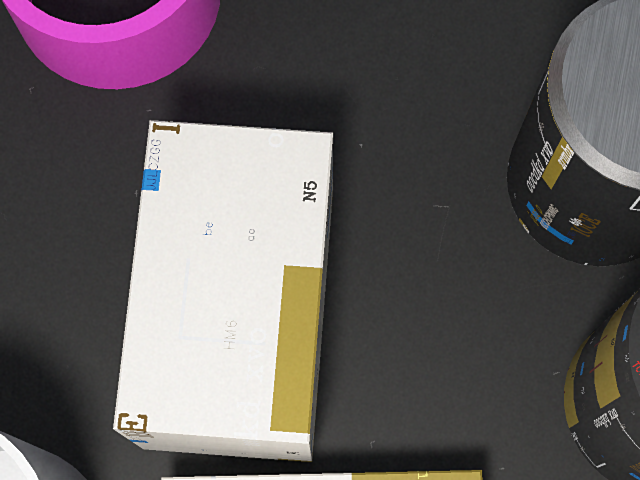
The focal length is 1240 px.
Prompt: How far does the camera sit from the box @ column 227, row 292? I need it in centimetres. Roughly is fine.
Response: 44

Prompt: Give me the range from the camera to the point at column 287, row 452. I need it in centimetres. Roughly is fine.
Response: 46

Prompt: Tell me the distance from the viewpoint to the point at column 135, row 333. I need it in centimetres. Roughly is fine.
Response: 43

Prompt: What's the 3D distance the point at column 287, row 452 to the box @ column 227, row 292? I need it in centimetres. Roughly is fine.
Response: 7

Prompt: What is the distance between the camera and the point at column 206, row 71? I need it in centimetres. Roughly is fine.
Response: 54

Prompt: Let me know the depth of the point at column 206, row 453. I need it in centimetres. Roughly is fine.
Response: 49

